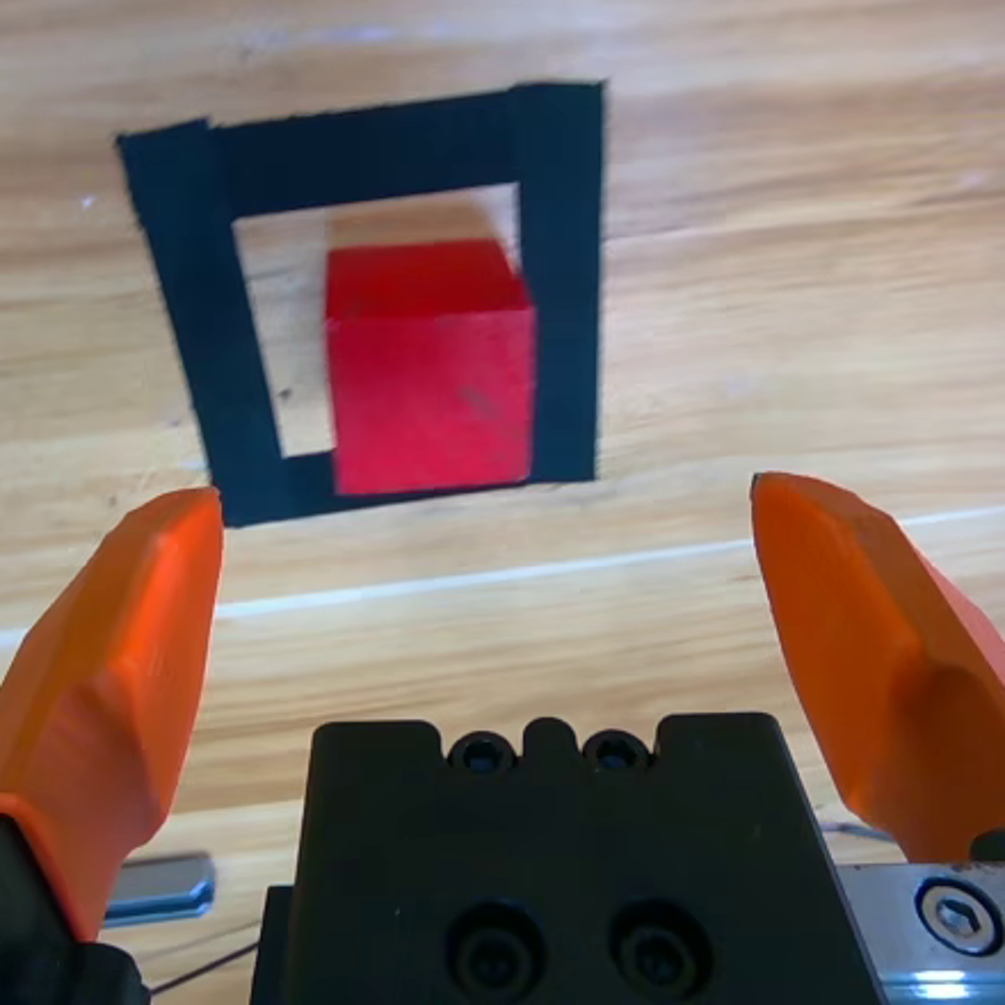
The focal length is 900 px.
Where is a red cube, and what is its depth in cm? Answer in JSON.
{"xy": [423, 362], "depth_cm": 17.3}
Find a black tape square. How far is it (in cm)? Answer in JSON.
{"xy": [190, 250], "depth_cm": 19.9}
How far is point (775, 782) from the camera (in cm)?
6.4
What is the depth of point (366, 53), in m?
0.18
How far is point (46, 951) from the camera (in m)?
0.08
